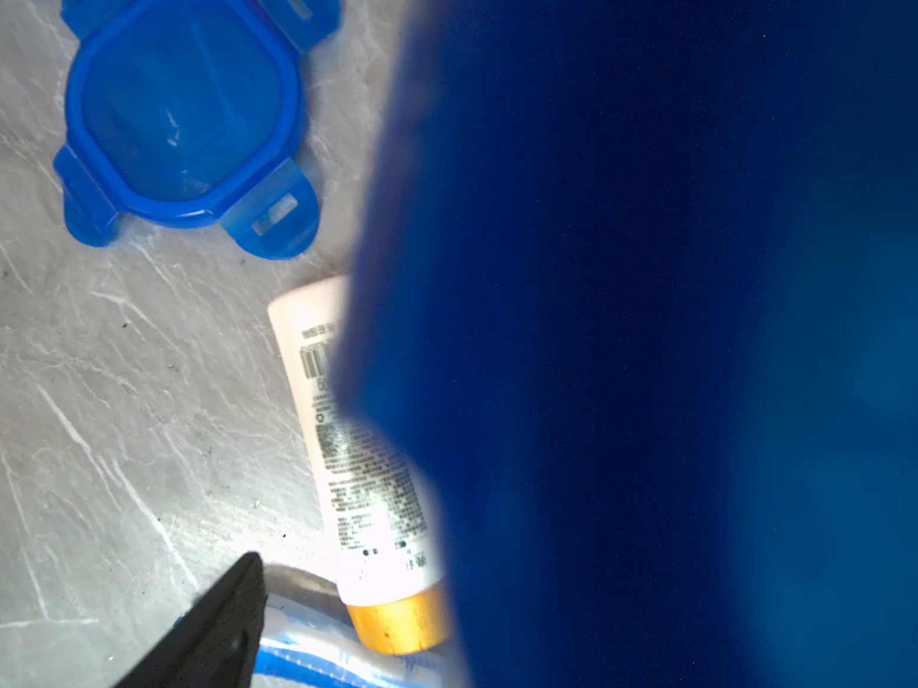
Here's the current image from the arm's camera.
From the hand camera's perspective, the blue lid near (186, 109) is offset from the gripper centerline by 9 cm up.
The z-distance from the camera to the blue lid near (186, 109) is 15 cm.
Measured sideways from the fingers, the position of the blue lid near (186, 109) is 8 cm left.
Right now, the white bottle near (371, 501) is 4 cm from the gripper tips.
